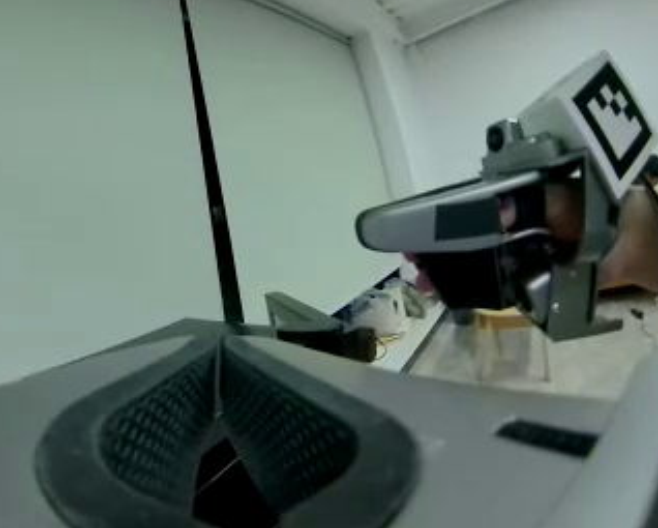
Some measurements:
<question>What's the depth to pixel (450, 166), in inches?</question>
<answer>Pixel (450, 166) sits about 128.6 in away.</answer>
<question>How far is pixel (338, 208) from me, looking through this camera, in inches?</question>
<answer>78.5 in, roughly.</answer>
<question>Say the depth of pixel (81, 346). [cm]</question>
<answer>79.5 cm or so.</answer>
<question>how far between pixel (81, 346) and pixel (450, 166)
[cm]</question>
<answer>Around 344.0 cm, point to point.</answer>
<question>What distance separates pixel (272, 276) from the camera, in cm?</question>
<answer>149.2 cm from the camera.</answer>
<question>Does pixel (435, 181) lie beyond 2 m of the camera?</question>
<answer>Yes</answer>
